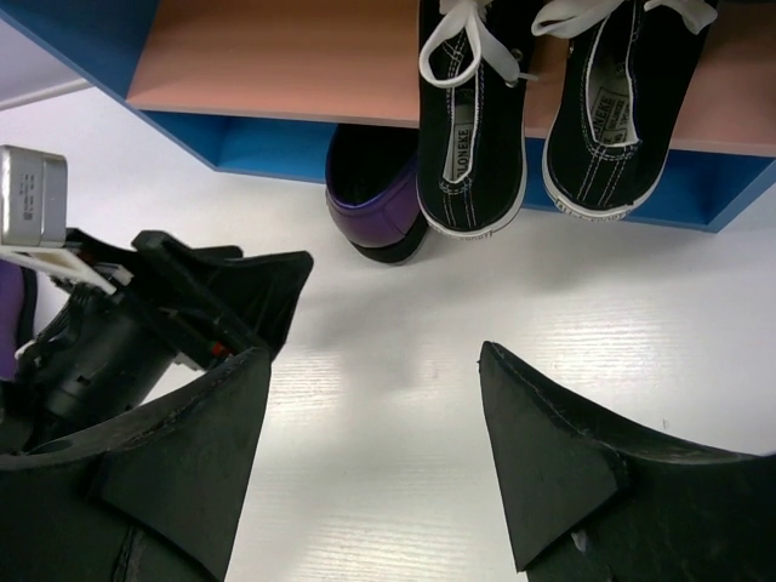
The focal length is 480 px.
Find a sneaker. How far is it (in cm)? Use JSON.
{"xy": [478, 43], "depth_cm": 22.8}
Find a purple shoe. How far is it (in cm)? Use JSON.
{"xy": [372, 160], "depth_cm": 36.4}
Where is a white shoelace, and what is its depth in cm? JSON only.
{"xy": [564, 18], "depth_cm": 22.1}
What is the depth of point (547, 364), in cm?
40.6
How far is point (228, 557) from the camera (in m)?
0.112
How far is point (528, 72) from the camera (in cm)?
27.8
